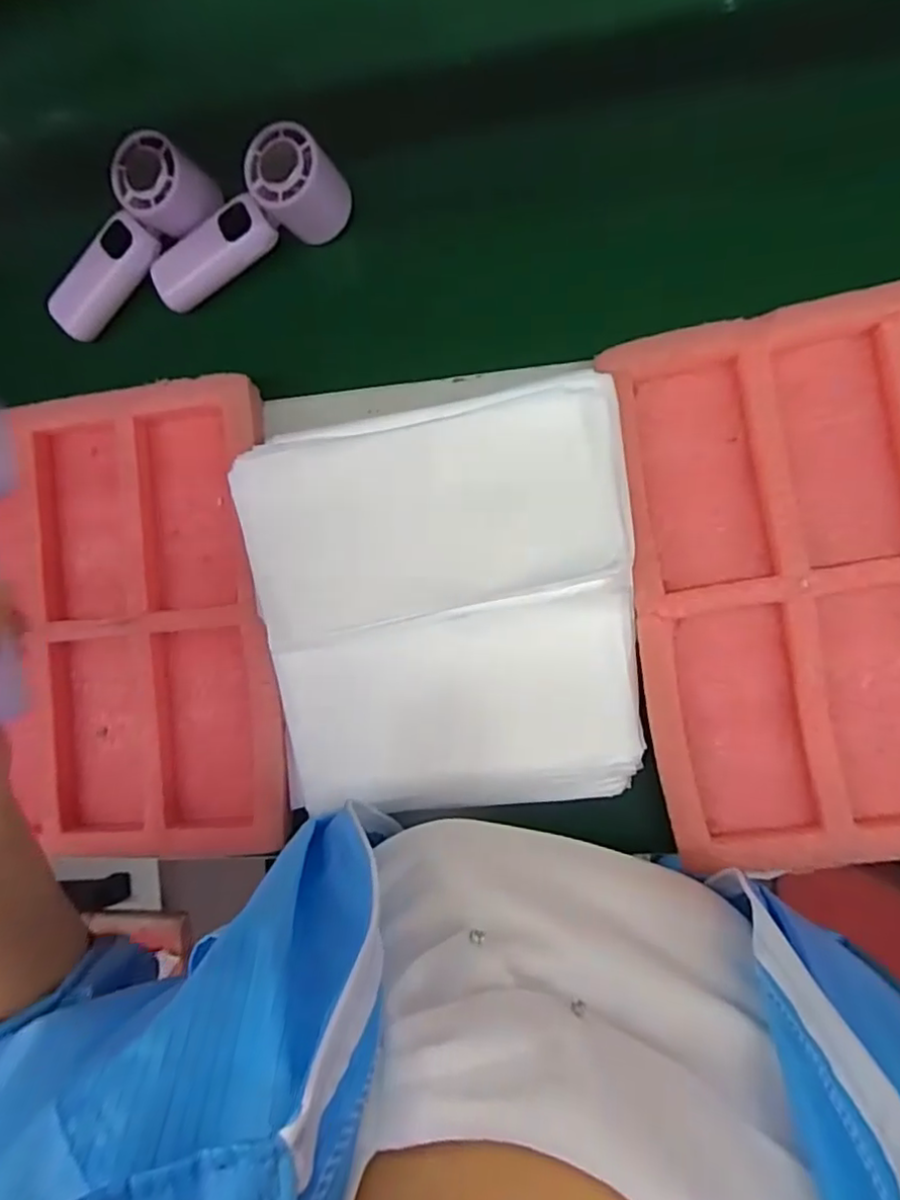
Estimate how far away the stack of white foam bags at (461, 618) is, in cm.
40.6
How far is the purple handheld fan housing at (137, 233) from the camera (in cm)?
46.2
